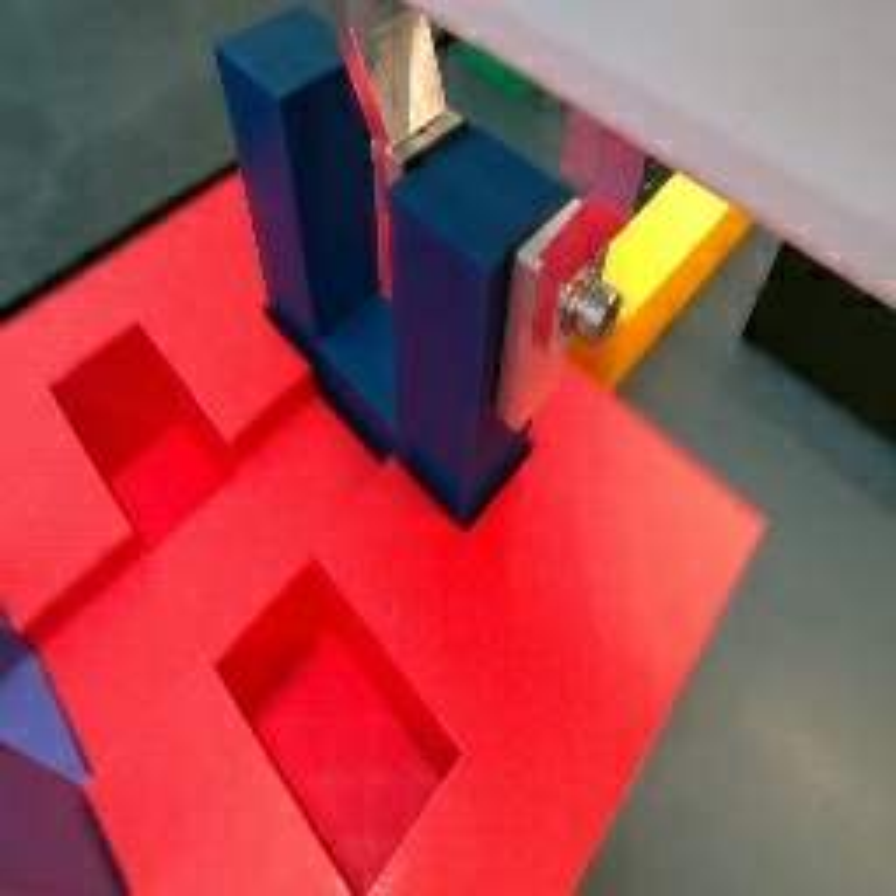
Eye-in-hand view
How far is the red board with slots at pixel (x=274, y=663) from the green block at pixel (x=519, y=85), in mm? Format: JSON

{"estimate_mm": 330}

